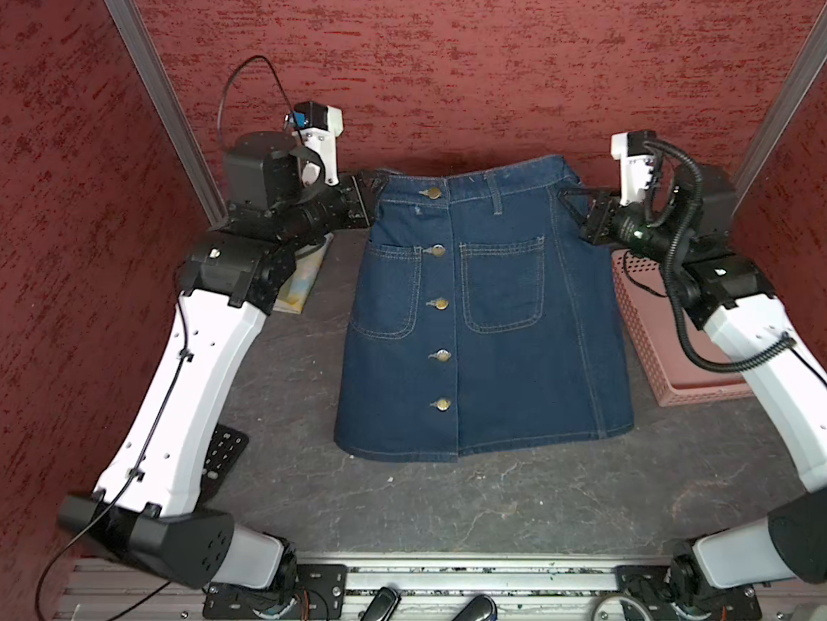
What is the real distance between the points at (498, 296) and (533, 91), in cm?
48.1
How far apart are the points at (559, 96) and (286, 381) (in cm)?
76.2
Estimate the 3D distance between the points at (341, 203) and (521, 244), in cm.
27.1
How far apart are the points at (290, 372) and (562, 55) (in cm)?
78.7
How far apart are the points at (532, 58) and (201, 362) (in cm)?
78.5
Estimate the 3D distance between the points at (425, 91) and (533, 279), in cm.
46.5
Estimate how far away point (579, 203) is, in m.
0.709
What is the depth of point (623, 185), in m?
0.638
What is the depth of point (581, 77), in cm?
96.3
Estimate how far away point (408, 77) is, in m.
0.962
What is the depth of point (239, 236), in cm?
48.3
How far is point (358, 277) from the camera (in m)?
0.727
